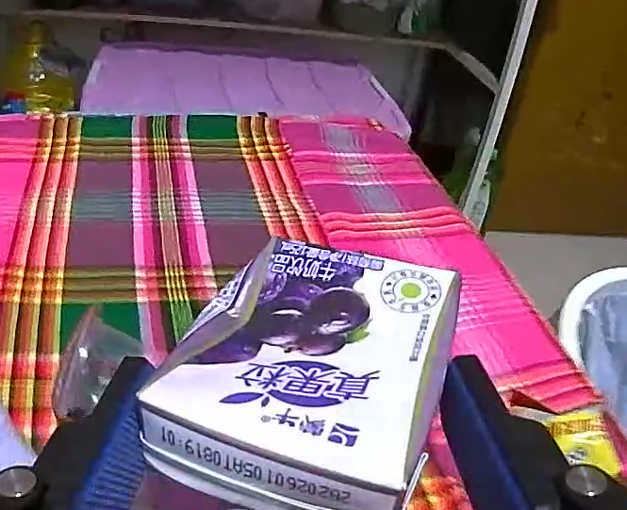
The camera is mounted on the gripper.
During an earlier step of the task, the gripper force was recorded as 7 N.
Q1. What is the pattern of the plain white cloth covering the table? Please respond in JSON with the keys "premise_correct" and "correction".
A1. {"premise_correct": false, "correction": "The cloth is not plain white; it is multicoloured, with a plaid pattern that includes pink and green."}

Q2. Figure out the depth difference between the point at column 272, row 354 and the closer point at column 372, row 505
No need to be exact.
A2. 1 inch

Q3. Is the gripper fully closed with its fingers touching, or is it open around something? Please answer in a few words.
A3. Open around something

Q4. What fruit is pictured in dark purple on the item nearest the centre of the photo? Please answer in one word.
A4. Grapes

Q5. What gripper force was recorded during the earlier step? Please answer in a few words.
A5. 7 N

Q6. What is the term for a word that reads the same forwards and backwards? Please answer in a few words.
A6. A palindrome

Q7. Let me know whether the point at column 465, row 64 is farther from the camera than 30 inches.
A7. Yep

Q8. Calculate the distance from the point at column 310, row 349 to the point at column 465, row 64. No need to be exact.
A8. 44 inches

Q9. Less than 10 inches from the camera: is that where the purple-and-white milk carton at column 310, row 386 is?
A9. Yep

